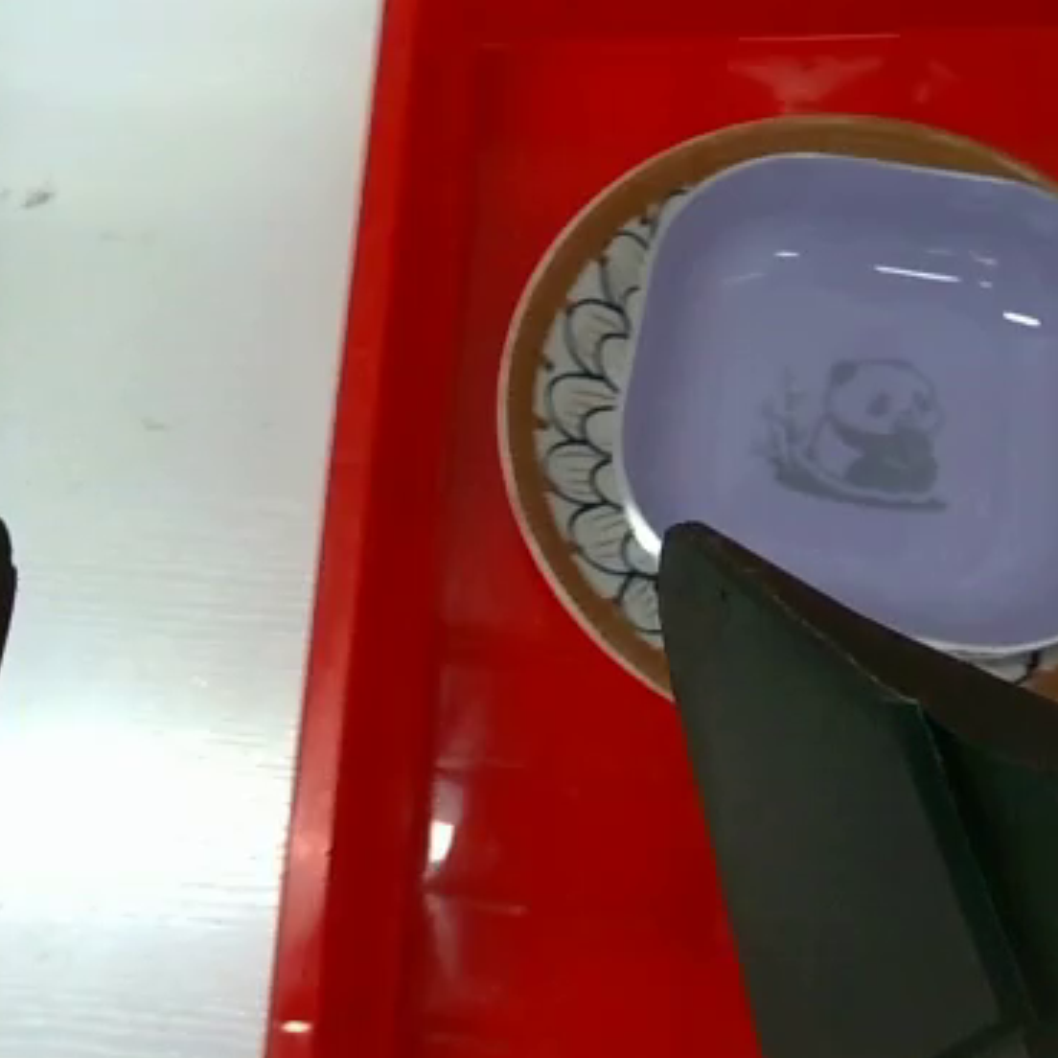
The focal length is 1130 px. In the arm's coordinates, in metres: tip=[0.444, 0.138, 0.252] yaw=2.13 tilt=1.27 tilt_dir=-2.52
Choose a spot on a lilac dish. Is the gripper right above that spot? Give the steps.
Lilac dish: at (901, 366)
Going straight down, the gripper lands at: (497, 735)
Offset right in the image ≈ 0.134 m
Offset up in the image ≈ 0.110 m
Image right, in the arm's axes = (cos(yaw), sin(yaw)) = (cos(2.13), sin(2.13)) = (-0.531, 0.848)
Image up, in the arm's axes = (-sin(yaw), cos(yaw)) = (-0.848, -0.531)
Move = offset right × image right + offset up × image up = 0.134 × (-0.531, 0.848) + 0.110 × (-0.848, -0.531) = (-0.164, 0.055) m
New position = tip + move = (0.444, 0.138) + (-0.164, 0.055) = (0.280, 0.193) m
Distance to move = √((-0.164)² + 0.055²) = 0.173 m
Lined up (within 0.02 m)? 0.173 ≥ 0.02, so no
